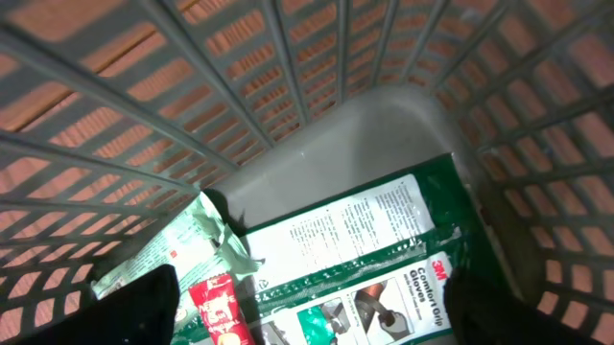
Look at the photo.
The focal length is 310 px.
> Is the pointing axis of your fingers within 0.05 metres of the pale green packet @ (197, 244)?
no
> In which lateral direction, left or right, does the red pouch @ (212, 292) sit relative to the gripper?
Left, as far as I can tell.
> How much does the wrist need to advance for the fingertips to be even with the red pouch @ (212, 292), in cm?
Close to 10.2 centimetres.
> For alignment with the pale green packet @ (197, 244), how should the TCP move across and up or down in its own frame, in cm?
Go 9.0 centimetres left and 9.0 centimetres down.
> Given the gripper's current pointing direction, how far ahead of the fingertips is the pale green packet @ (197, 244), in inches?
I'd say 5.0 inches.
